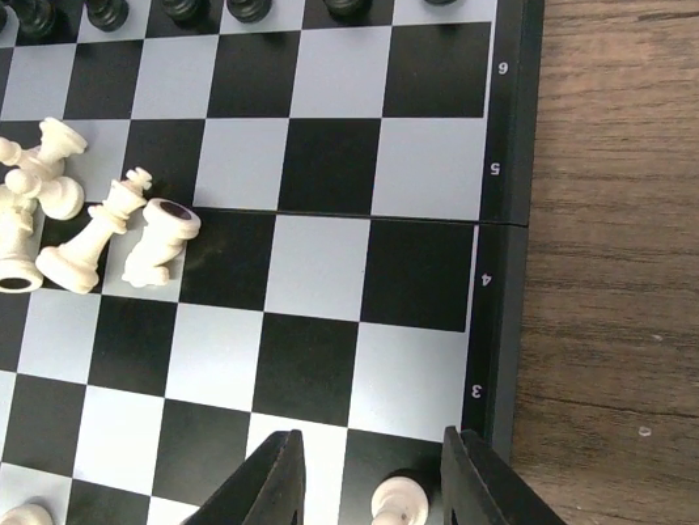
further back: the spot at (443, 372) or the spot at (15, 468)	the spot at (15, 468)
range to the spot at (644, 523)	13.9cm
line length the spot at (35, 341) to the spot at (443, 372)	14.7cm
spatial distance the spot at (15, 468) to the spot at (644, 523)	20.7cm
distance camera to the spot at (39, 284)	18.6cm
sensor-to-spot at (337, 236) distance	16.1cm
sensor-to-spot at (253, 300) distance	16.5cm
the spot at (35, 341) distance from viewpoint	18.7cm
